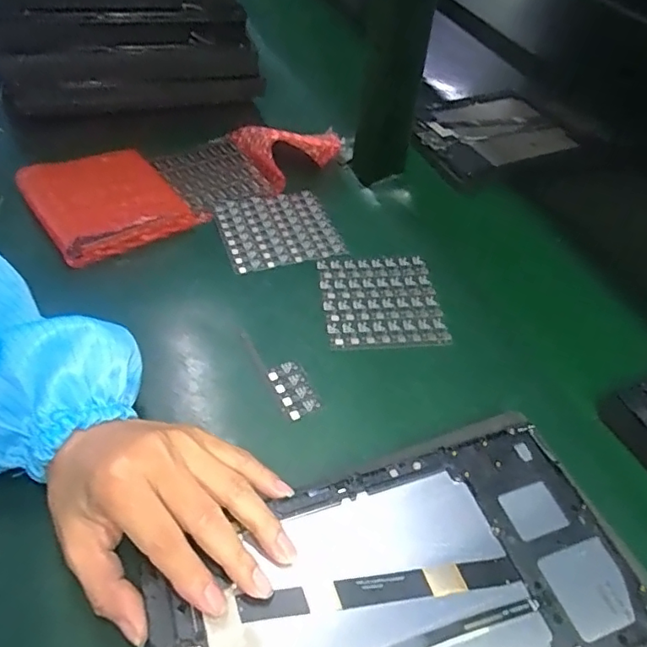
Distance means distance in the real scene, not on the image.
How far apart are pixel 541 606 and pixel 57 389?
0.282 m

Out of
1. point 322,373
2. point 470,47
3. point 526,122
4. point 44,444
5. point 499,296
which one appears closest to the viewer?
point 44,444

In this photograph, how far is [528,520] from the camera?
30.8cm

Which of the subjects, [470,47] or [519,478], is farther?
[470,47]

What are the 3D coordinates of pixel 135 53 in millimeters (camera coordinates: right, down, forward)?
(-185, -266, 553)

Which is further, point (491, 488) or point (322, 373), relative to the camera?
point (322, 373)

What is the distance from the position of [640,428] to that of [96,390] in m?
0.347

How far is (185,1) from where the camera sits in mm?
543

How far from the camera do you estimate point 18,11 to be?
0.495m

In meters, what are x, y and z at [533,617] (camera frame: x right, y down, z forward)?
(0.102, 0.143, 0.274)

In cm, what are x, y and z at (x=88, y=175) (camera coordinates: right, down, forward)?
(-21.4, -13.5, 51.0)

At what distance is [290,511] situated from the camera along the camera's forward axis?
1.003ft

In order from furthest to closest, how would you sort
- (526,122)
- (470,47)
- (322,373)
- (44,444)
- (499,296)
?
(470,47) → (526,122) → (499,296) → (322,373) → (44,444)

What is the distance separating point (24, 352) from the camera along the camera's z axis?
0.312 metres

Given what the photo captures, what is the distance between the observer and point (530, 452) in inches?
13.34

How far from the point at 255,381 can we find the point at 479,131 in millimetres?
447

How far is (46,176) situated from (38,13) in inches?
6.00

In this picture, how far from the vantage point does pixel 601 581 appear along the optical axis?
0.290 metres

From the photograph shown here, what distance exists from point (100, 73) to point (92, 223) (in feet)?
0.603

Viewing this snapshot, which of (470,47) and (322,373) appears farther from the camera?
(470,47)

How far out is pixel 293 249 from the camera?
49.7 centimetres

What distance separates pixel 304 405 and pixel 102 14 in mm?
425

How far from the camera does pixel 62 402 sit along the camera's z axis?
0.317 metres
